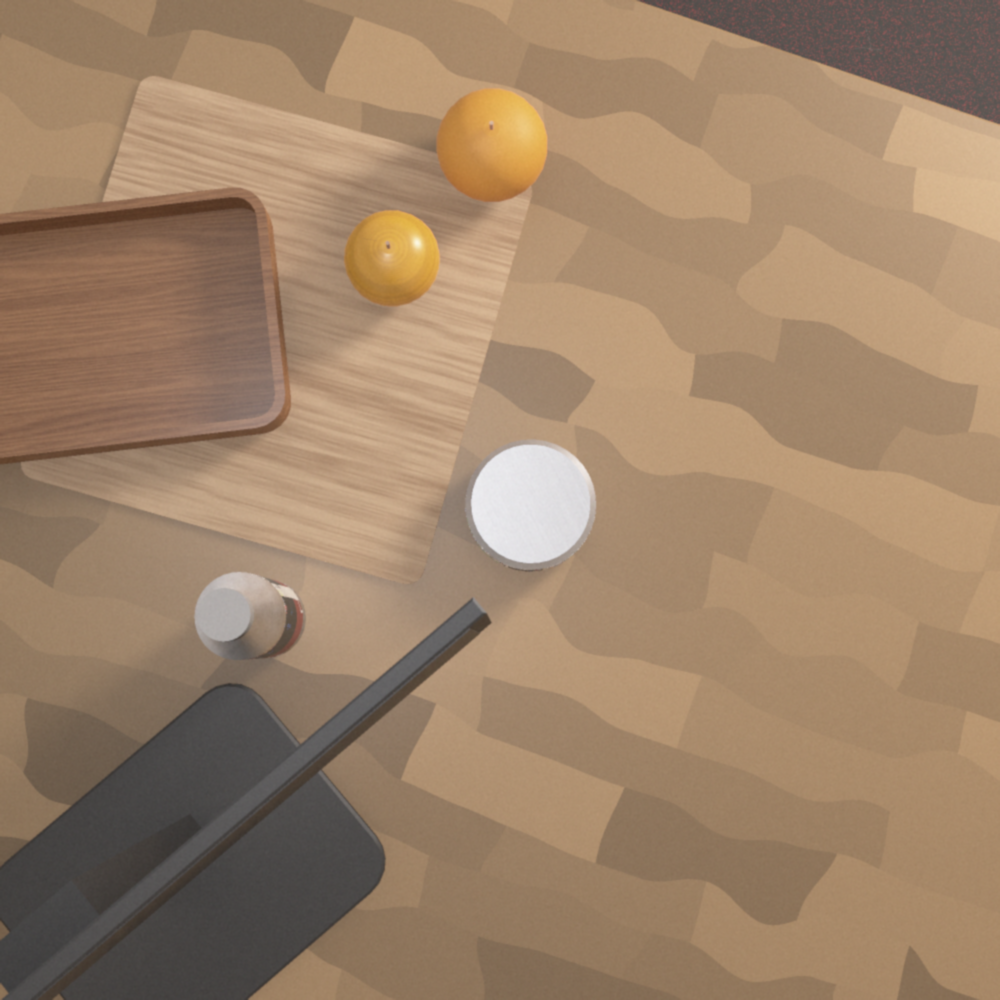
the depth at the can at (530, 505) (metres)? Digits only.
0.965

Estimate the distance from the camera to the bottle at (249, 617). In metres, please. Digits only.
0.839

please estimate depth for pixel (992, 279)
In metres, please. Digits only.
1.014

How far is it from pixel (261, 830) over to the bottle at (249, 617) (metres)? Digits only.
0.199

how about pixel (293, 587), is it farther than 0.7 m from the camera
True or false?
true

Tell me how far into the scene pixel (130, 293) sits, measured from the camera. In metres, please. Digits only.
1.008

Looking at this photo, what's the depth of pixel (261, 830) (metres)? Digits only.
0.970

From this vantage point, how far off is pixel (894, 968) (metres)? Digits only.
0.971

